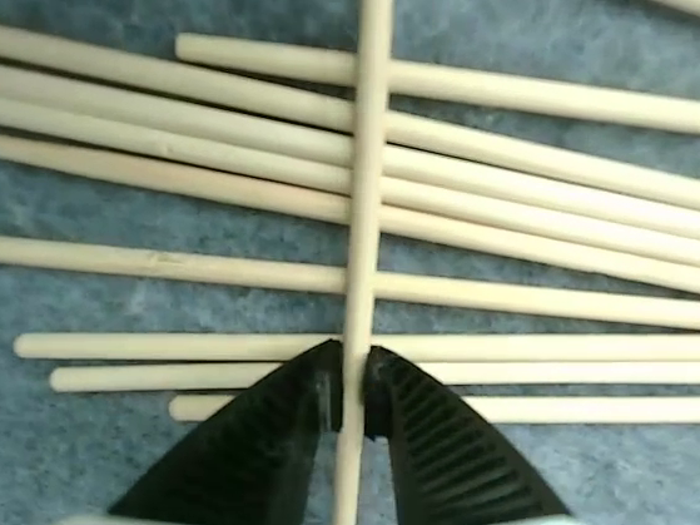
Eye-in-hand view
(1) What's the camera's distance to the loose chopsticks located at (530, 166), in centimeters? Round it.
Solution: 11 centimeters.
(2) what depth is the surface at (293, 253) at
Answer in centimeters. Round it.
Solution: 12 centimeters.
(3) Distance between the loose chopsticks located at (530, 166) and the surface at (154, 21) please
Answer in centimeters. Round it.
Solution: 8 centimeters.
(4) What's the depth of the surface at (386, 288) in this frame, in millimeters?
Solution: 117 millimeters.
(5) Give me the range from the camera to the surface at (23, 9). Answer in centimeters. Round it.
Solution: 11 centimeters.
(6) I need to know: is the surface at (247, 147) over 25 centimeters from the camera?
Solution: No.
